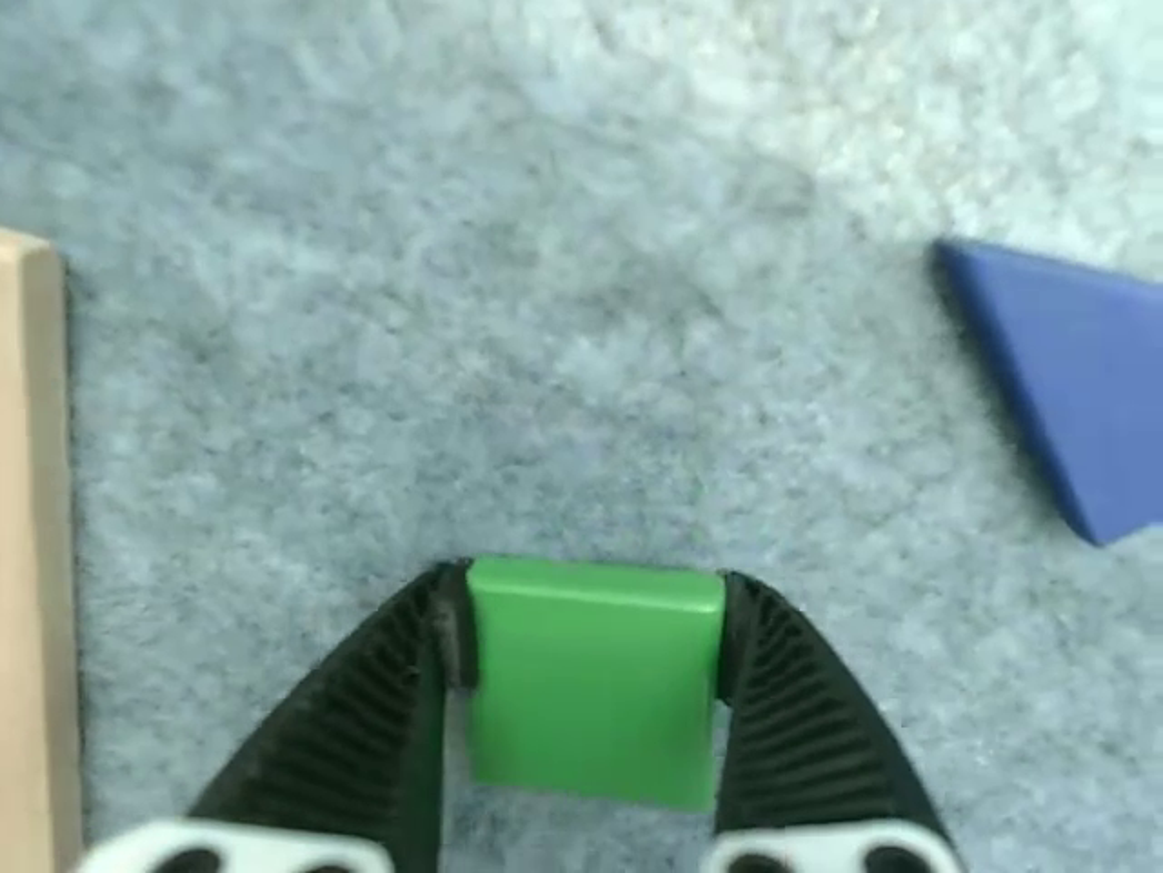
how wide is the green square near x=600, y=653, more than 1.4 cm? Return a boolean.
true
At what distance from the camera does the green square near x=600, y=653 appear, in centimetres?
I'd say 10.9 cm.
